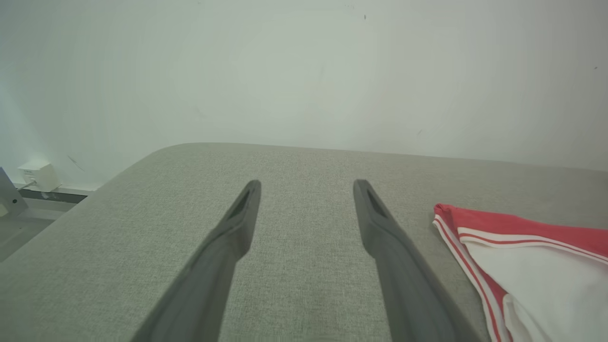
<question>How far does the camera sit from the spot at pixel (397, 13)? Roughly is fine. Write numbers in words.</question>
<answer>four hundred eighty-two millimetres</answer>
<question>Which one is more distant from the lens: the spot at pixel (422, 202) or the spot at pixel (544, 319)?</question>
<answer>the spot at pixel (422, 202)</answer>
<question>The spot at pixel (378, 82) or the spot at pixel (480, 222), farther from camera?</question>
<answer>the spot at pixel (378, 82)</answer>
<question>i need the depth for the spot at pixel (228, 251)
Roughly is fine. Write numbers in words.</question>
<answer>seventy-seven millimetres</answer>
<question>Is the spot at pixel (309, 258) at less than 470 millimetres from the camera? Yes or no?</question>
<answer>yes</answer>
